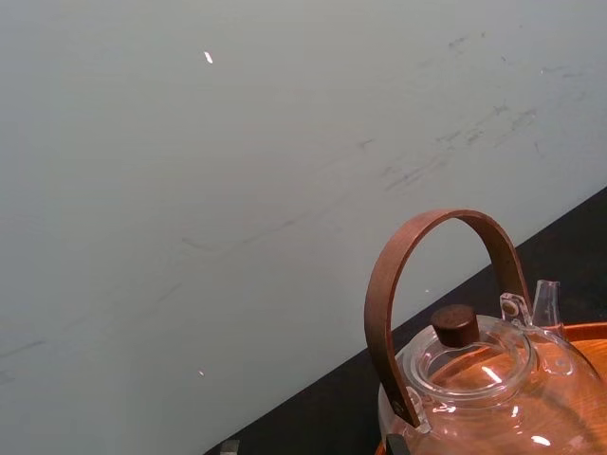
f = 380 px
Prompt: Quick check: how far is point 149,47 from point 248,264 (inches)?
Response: 9.0 in

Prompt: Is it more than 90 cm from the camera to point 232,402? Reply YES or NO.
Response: NO

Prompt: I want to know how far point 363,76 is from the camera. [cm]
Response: 40.6 cm

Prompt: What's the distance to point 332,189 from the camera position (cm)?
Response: 41.3 cm

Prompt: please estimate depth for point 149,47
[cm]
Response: 34.4 cm

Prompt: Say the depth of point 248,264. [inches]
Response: 15.7 in

